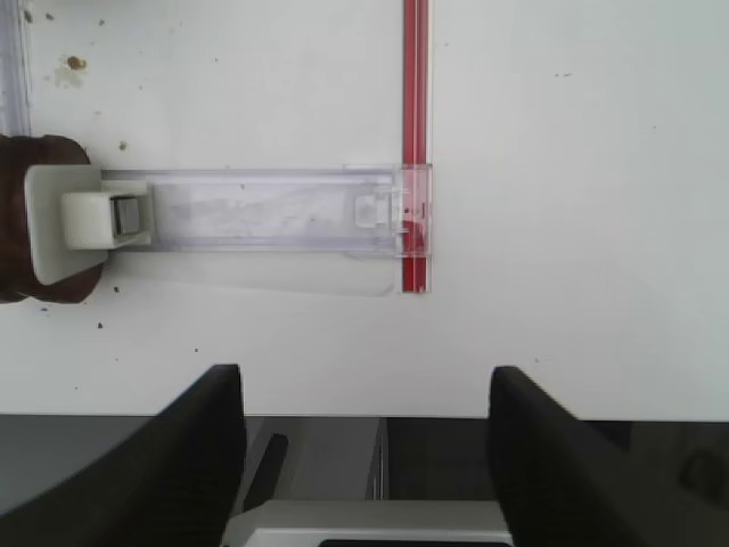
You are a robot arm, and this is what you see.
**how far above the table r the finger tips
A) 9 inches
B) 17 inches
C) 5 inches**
C)

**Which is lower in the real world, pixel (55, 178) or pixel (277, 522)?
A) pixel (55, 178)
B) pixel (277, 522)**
B)

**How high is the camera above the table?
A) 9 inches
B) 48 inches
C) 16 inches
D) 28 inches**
A)

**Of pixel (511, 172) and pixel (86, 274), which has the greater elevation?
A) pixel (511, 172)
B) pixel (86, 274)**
B)

